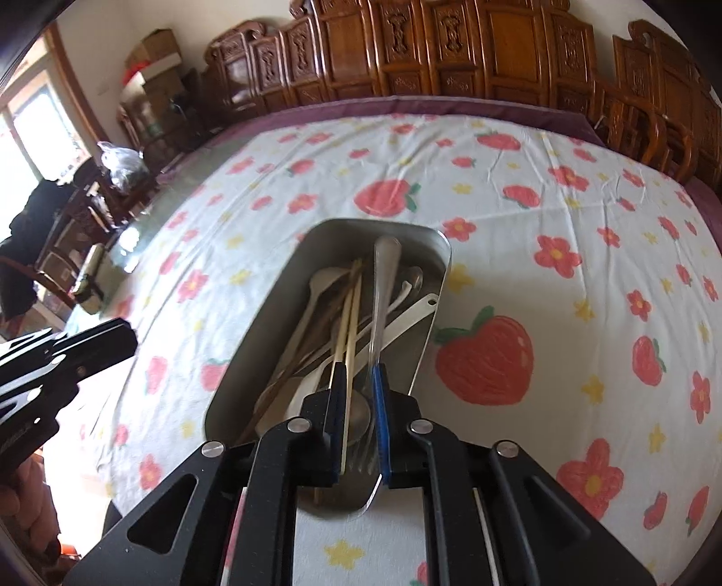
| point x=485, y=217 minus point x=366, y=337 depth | 2.8 in |
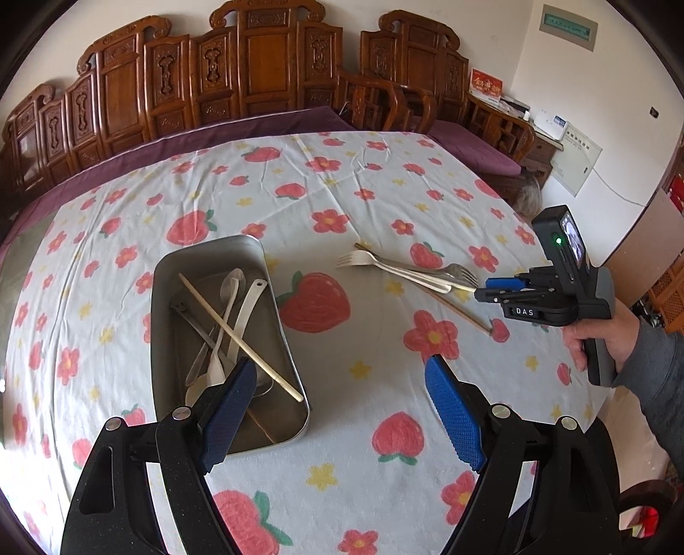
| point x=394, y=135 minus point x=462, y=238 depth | 9.4 in |
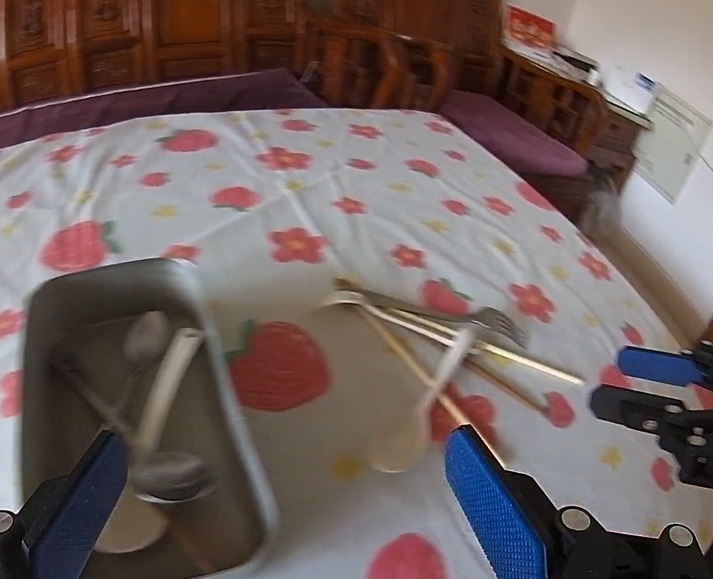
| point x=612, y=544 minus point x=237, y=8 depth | -37.7 in |
